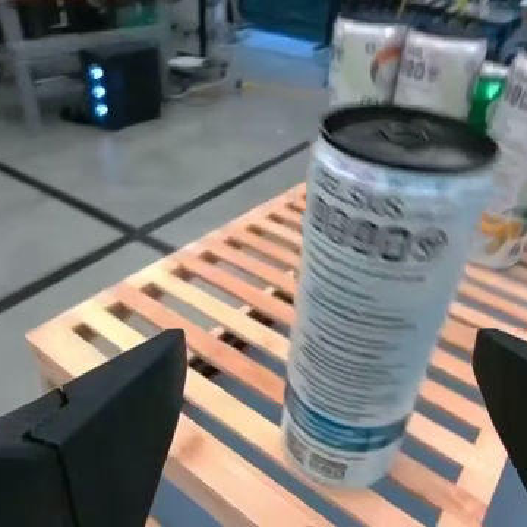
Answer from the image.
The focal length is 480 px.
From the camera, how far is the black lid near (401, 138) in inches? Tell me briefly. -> Looks like 5.8 inches.
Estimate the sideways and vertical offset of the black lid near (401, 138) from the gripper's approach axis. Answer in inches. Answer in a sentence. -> It's 1.0 inches right and 1.7 inches up in the gripper's frame.
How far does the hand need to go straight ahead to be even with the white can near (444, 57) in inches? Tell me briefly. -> Still 9.8 inches.
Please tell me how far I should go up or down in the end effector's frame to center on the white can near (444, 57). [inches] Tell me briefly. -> Should be 3.1 inches up.
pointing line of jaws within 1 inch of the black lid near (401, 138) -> No
